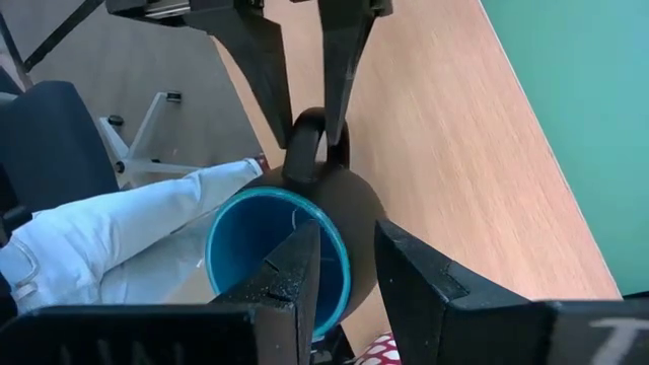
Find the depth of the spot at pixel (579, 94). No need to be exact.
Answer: 326 mm.
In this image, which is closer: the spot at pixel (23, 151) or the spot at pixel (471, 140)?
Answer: The spot at pixel (471, 140).
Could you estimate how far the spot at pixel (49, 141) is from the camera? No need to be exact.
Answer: 1039 mm.
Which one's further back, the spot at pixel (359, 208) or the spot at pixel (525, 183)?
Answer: The spot at pixel (525, 183).
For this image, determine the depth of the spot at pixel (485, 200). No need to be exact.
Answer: 235 mm.
